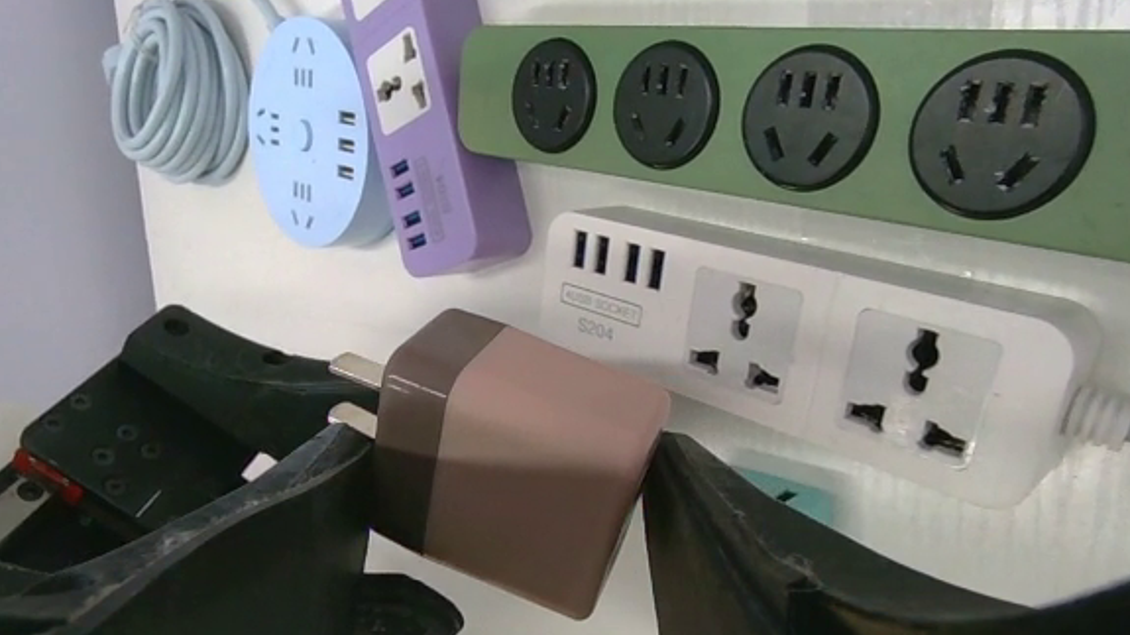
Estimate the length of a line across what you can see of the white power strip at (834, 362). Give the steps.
Physical size: about 16.6 cm
Opposite edges: (545, 301), (1128, 425)
Size in the image = sqrt((1128 - 545)^2 + (425 - 301)^2) = 596 px
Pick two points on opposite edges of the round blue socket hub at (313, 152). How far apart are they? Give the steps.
Physical size: about 10.6 cm
Opposite edges: (283, 24), (335, 244)
Size in the image = sqrt((335 - 283)^2 + (244 - 24)^2) = 226 px
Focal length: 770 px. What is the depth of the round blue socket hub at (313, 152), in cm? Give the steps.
Depth = focal length * physical size / size in the image = 770 * 10.6 / 226 = 36.1 cm
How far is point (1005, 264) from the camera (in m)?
0.199
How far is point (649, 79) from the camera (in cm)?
22.9
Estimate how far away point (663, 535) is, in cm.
12.8
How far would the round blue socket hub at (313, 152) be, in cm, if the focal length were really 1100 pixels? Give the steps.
Depth = focal length * physical size / size in the image = 1100 * 10.6 / 226 = 51.6 cm
